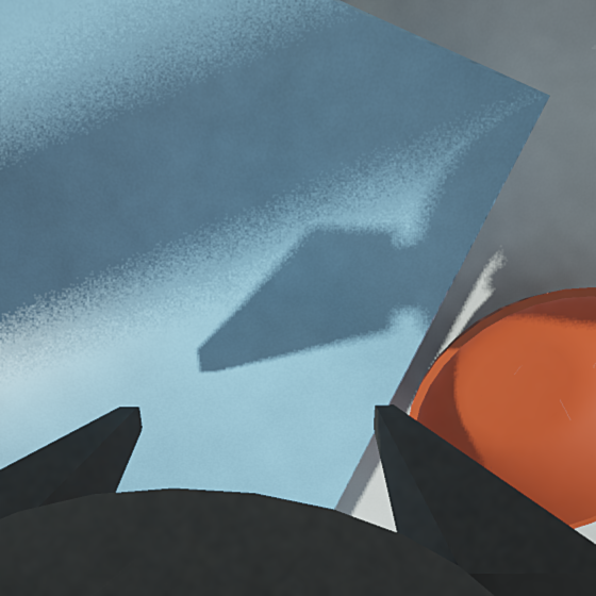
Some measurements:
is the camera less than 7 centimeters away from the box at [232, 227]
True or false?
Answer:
False.
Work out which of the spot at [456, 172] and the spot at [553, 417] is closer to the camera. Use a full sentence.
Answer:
Between the spot at [456, 172] and the spot at [553, 417], the one closer to the camera is the spot at [456, 172].
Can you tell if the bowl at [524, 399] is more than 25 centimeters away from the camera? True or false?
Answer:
False.
